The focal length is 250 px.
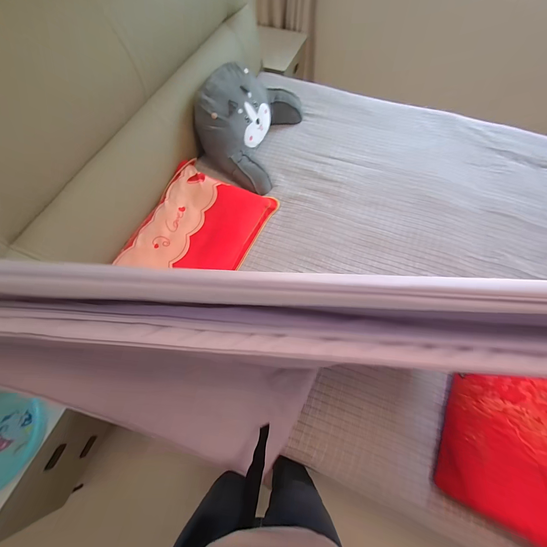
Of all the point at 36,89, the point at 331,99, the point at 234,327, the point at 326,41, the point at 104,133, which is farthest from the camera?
the point at 326,41

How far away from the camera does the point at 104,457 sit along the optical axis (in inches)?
44.21

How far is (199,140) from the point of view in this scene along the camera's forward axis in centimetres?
116.9

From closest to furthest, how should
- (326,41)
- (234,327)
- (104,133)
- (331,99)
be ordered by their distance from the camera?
(234,327) < (104,133) < (331,99) < (326,41)

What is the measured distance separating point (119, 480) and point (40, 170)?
997mm

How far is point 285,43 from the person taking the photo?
1993mm

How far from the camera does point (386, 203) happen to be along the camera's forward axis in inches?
44.47

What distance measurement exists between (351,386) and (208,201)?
0.866 m

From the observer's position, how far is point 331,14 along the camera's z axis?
188.9cm

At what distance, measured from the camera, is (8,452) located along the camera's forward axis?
0.777 meters

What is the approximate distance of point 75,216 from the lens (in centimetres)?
90.5

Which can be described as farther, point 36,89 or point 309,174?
point 309,174

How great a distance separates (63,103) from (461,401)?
58.71 inches

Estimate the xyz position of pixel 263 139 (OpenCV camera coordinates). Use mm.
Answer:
(-52, -685, 1300)

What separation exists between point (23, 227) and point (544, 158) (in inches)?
89.47

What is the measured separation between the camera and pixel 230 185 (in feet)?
3.543

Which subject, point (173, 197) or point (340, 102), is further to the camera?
point (340, 102)

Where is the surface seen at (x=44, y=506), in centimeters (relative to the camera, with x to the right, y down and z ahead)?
(-82.9, 84.2, 91.5)

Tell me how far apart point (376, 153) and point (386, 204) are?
13.86 inches

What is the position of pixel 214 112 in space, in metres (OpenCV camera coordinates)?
(-0.243, -0.659, 1.037)

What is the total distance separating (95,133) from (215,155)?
0.451 m

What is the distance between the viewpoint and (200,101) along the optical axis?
3.443 ft

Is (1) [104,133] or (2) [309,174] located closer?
(1) [104,133]
